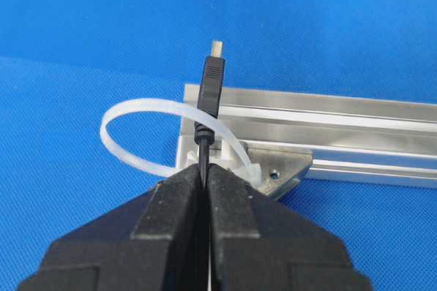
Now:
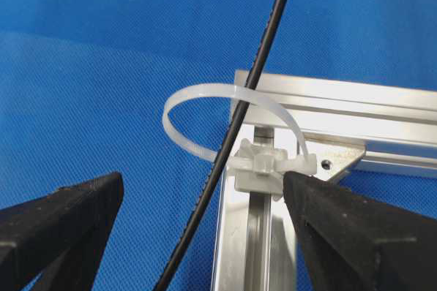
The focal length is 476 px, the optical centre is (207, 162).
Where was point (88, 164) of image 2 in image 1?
[42, 180]
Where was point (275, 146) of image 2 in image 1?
[222, 157]
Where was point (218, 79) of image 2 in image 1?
[173, 92]
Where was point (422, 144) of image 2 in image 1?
[367, 151]
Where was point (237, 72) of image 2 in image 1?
[186, 85]
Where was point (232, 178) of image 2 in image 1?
hidden
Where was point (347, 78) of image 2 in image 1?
[300, 89]
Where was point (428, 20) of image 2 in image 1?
[379, 30]
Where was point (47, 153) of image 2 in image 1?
[2, 171]
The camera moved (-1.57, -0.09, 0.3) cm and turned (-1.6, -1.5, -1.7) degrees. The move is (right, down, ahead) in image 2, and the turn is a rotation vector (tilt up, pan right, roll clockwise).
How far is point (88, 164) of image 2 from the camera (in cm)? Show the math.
In image 1: (42, 180)
Lens distortion: small
Corrected for the turn = (42, 180) rotated by (1.6, 1.5, 1.7) degrees = (56, 162)
Parallax in x = 56 − 88 = -32 px
Pixels from centre = 56 − 207 = -151 px
Depth = (focal length × move right − pixels from centre × move ahead) ÷ parallax = (476 × (-1.57) − (-151) × 0.3) ÷ (-32) = (-747.32 − (-45.3)) ÷ (-32) = -702.02 ÷ (-32) = 21.9 cm
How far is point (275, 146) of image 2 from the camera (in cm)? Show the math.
In image 1: (222, 157)
Lens distortion: small
Corrected for the turn = (222, 157) rotated by (1.6, 1.5, 1.7) degrees = (235, 144)
Parallax in x = 235 − 275 = -40 px
Pixels from centre = 235 − 207 = 28 px
Depth = (focal length × move right − pixels from centre × move ahead) ÷ parallax = (476 × (-1.57) − 28 × 0.3) ÷ (-40) = (-747.32 − 8.4) ÷ (-40) = -755.72 ÷ (-40) = 18.9 cm
